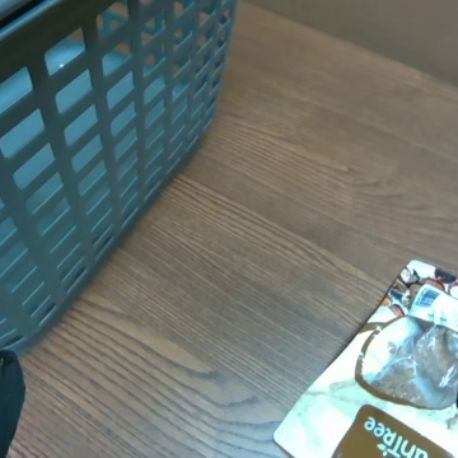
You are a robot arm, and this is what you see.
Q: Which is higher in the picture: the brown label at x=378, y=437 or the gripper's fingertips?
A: The gripper's fingertips.
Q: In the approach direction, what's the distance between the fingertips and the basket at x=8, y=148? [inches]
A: About 5in.
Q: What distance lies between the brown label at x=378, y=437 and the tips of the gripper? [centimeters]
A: About 25cm.
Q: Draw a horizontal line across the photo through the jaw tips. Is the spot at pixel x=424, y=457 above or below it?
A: Below.
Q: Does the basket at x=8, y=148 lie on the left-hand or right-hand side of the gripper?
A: Left.
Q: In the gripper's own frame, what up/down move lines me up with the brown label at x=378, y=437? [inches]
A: 8in down.
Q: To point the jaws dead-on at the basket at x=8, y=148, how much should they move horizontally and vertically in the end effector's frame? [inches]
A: 4in left; 1in up.
